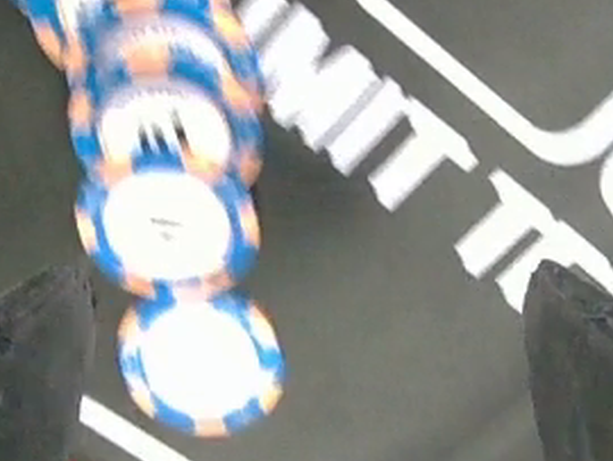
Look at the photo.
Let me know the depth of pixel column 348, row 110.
7.6 inches
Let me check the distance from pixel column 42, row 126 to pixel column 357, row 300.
3.3 inches
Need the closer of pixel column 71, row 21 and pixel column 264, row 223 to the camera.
pixel column 71, row 21
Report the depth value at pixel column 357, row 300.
8.5 inches
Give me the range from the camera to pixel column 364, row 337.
8.7 inches
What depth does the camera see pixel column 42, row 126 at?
7.7 inches
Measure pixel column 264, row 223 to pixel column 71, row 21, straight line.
2.5 inches
